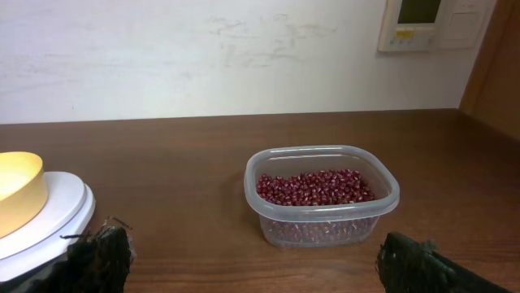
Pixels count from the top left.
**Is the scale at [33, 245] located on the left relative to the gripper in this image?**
yes

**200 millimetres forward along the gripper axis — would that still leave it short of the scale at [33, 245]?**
no

